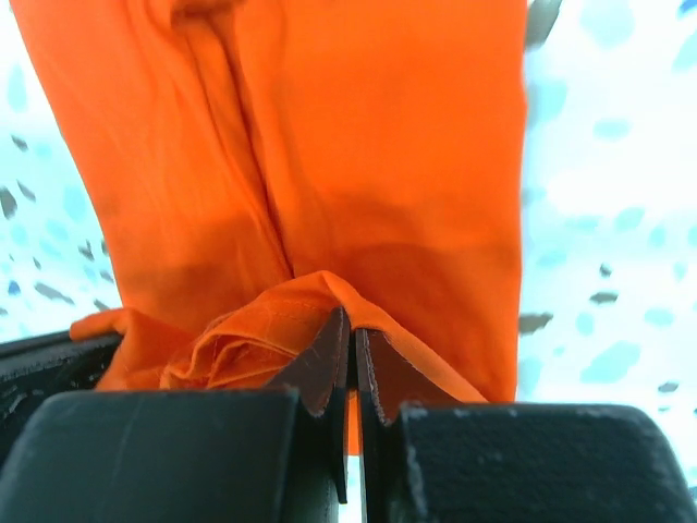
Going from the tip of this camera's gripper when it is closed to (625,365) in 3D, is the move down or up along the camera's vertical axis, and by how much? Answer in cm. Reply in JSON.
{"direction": "down", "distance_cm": 2.5}

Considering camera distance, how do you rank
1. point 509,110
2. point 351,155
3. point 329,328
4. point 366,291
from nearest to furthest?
point 329,328 < point 509,110 < point 351,155 < point 366,291

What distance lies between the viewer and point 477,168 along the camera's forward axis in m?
0.157

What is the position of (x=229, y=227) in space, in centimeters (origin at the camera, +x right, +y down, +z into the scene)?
(-5.9, -1.9, 19.8)

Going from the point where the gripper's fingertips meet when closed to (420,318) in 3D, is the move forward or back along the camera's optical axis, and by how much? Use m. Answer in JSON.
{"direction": "forward", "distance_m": 0.041}

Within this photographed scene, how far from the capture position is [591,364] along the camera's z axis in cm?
19.2

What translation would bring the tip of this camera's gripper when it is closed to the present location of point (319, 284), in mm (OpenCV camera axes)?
(-12, -12, 1)

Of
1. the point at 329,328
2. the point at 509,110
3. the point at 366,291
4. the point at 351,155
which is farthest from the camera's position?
the point at 366,291

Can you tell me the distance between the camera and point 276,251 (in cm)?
19.4

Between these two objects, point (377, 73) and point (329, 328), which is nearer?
point (329, 328)

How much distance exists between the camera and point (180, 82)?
0.554 feet

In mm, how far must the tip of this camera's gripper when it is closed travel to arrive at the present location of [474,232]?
59

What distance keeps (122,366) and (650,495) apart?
6.50 inches

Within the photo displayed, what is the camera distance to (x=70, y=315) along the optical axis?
27.4cm

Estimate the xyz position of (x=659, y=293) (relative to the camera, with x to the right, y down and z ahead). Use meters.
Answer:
(0.121, 0.010, 0.170)

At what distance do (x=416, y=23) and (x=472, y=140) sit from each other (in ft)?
0.143

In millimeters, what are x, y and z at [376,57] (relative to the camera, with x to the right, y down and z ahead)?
(7, -75, 151)

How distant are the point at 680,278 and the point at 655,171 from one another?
1.78 inches

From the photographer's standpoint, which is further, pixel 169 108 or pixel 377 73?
pixel 169 108

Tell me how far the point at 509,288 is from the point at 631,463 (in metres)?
0.151

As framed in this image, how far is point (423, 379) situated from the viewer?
0.282ft

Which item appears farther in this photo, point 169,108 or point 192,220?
point 192,220

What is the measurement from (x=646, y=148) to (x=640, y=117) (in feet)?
0.037

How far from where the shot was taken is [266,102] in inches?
6.55

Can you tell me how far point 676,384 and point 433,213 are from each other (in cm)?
13.2

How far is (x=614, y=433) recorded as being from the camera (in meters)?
0.031

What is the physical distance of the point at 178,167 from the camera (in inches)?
7.57
